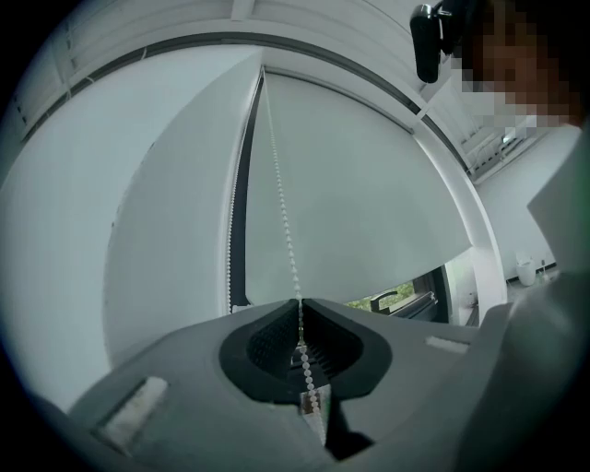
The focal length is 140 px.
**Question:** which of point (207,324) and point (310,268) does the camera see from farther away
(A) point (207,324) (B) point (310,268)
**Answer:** B

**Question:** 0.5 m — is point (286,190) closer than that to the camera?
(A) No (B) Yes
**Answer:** B

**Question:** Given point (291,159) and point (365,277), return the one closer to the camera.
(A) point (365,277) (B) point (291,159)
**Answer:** A

